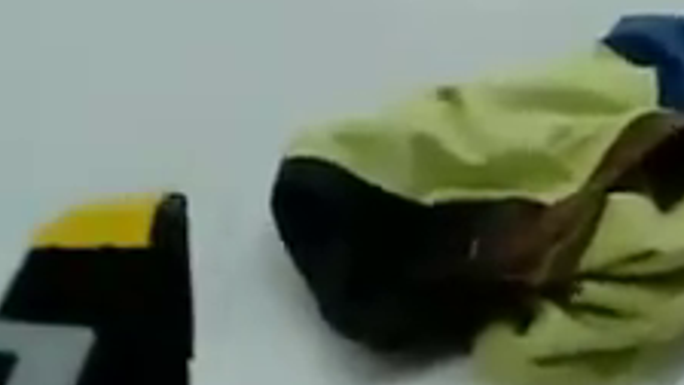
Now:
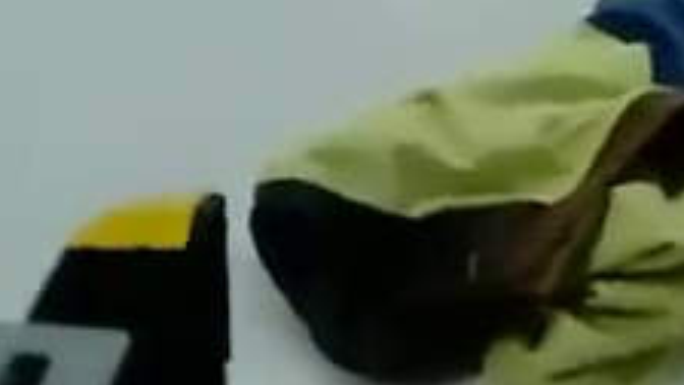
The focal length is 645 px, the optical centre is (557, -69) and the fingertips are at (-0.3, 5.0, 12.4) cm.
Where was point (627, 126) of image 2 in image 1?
[628, 141]
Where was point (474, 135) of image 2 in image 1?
[488, 135]
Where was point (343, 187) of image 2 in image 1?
[362, 170]
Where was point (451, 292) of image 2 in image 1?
[453, 272]
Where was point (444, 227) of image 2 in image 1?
[451, 215]
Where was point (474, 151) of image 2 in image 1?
[486, 149]
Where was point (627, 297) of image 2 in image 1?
[611, 298]
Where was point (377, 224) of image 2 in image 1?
[390, 206]
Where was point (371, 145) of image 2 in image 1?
[392, 133]
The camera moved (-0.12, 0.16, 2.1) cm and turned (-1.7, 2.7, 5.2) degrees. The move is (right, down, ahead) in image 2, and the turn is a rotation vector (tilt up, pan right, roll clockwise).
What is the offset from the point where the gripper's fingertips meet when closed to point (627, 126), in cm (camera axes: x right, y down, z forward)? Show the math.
Match in image 1: (628, 141)
Lens distortion: too large to triangulate
Estimated depth ≈ 23.5 cm
Right of the camera ≈ 2.6 cm
Down from the camera ≈ 7.4 cm
Offset = (right, down, depth) - fingertips = (2.6, 7.4, 23.5) - (-0.3, 5.0, 12.4) = (2.9, 2.4, 11.1) cm
Between the fingers? no
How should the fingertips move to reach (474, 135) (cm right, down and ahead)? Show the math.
Match in image 1: (488, 135)
Lens distortion: small
Corrected for the turn = (488, 135) rotated by (1.7, -2.7, -5.2) degrees = (476, 122)
Disparity in y = 122 - 135 = -13 px
Pixels from centre = 122 - (-69) = 191 px
Depth = (focal length × move down - pixels from centre × move ahead) / disparity = (645 × 0.16 - 191 × 2.1) / (-13) = (103.2 - 401.1) / (-13) = -297.9 / (-13) = 22.9 cm
Right of the camera ≈ -3.1 cm
Down from the camera ≈ 7.6 cm
Offset = (right, down, depth) - fingertips = (-3.1, 7.6, 22.9) - (-0.3, 5.0, 12.4) = (-2.8, 2.6, 10.5) cm
Between the fingers? no
